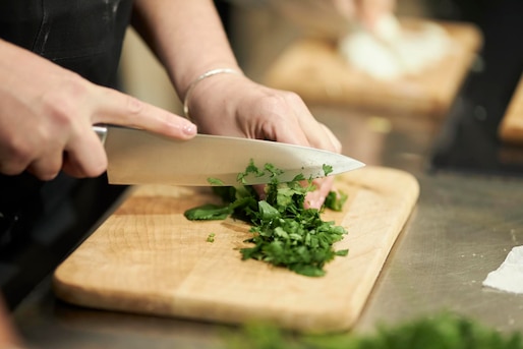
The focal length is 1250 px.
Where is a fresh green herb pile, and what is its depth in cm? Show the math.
Pixel: (280, 222)
Endpoints: (213, 187), (347, 252)
Span in the image = √((347 − 213)² + (252 − 187)²) = 149 px
True span ≈ 11.5 cm
Depth = focal length × true span / span in the image = 1250 × 11.5 / 149 = 96.5 cm
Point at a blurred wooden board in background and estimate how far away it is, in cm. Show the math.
Pixel: (370, 92)
Endpoints: (265, 79), (468, 69)
Span in the image = √((468 − 265)² + (79 − 69)²) = 203 px
True span ≈ 23.2 cm
Depth = focal length × true span / span in the image = 1250 × 23.2 / 203 = 142.9 cm
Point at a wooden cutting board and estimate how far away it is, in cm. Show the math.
Pixel: (218, 271)
Endpoints: (56, 274), (392, 243)
Span in the image = √((392 − 56)² + (274 − 243)²) = 337 px
True span ≈ 24.8 cm
Depth = focal length × true span / span in the image = 1250 × 24.8 / 337 = 92.0 cm
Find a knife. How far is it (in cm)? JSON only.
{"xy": [191, 156], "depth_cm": 99.1}
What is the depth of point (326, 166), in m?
0.98
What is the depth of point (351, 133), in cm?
130.4
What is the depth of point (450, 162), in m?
1.20
